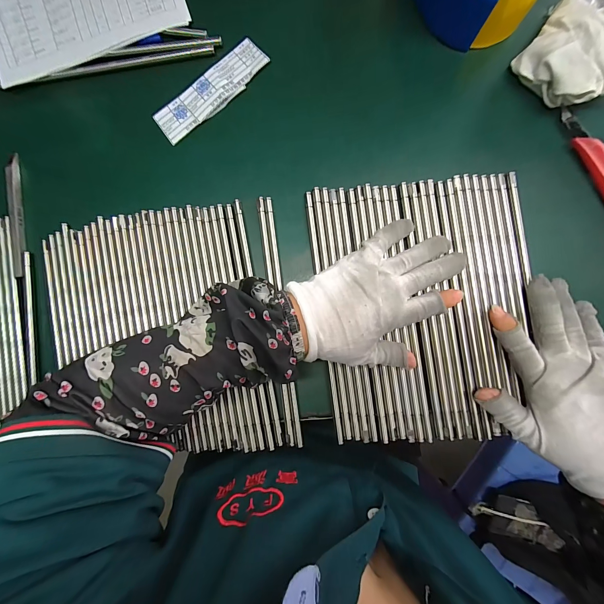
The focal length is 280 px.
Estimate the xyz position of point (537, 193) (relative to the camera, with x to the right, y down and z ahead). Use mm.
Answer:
(222, -103, 266)

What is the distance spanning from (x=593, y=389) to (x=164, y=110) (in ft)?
1.561

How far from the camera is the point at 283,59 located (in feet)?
0.954

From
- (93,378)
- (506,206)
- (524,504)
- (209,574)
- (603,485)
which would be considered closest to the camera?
(209,574)

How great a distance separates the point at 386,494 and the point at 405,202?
0.263 m

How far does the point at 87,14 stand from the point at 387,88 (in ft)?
1.078

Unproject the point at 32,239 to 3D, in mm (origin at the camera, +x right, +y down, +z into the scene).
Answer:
(-294, -69, 307)

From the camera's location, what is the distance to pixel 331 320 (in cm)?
23.1

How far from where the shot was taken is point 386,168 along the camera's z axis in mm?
279

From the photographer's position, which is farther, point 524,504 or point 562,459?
point 524,504

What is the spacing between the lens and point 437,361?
0.266m

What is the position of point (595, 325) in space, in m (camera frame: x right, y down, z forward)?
(0.261, 0.021, 0.251)

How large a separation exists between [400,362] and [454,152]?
0.210 metres

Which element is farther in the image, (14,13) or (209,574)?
(14,13)

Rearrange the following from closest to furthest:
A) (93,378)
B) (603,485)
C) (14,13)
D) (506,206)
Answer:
(93,378), (603,485), (506,206), (14,13)

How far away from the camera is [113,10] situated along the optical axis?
0.985ft

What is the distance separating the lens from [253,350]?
0.210 metres

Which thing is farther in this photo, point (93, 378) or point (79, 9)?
point (79, 9)

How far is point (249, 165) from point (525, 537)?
2.484 ft

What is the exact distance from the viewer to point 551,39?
24.7 cm

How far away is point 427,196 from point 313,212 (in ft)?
0.365

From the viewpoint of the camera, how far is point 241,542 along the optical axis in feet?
0.579

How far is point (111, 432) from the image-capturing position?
187 millimetres
